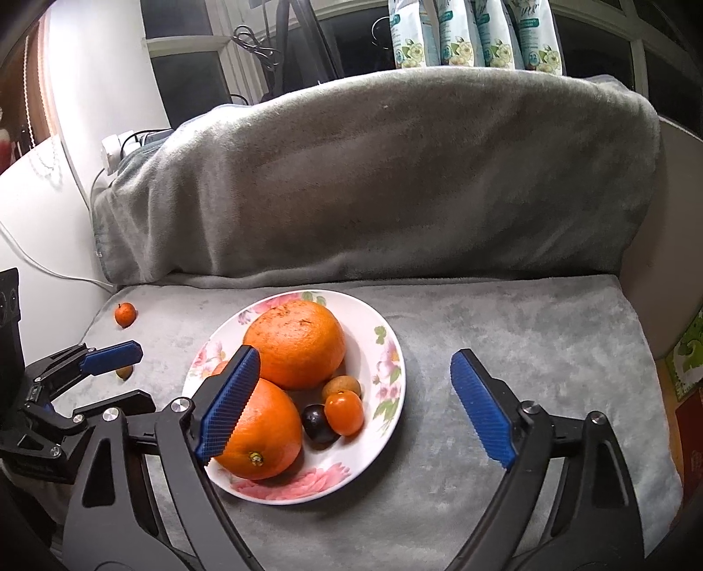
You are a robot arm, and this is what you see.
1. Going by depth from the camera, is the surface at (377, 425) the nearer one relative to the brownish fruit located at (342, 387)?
Yes.
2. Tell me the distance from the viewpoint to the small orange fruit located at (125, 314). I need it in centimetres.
31.3
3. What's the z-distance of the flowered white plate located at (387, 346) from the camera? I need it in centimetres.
18.3
